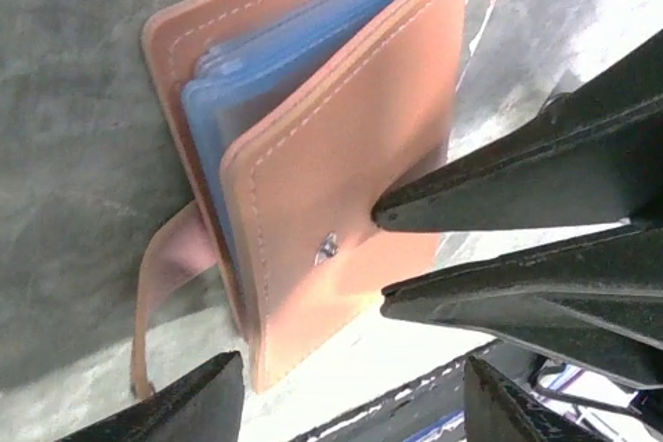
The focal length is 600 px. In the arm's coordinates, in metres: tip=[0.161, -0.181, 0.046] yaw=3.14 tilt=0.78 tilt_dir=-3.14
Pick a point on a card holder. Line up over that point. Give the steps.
Card holder: pixel (301, 61)
Where the gripper would land: (301, 321)
Offset right in the picture ≈ 0.013 m
Offset up in the picture ≈ 0.066 m
Picture right, in the arm's axes = (cos(yaw), sin(yaw)) = (cos(3.14), sin(3.14)) = (-1.000, 0.002)
Picture up, in the arm's axes = (-sin(yaw), cos(yaw)) = (-0.002, -1.000)
Move = offset right · picture right + offset up · picture up = 0.013 · (-1.000, 0.002) + 0.066 · (-0.002, -1.000) = (-0.013, -0.066) m
Goal = tip + move = (0.161, -0.181) + (-0.013, -0.066) = (0.148, -0.247) m
Length of the move = √((-0.013)² + (-0.066)²) = 0.067 m
Already lined up (within 0.02 m)? 0.067 ≥ 0.02, so no
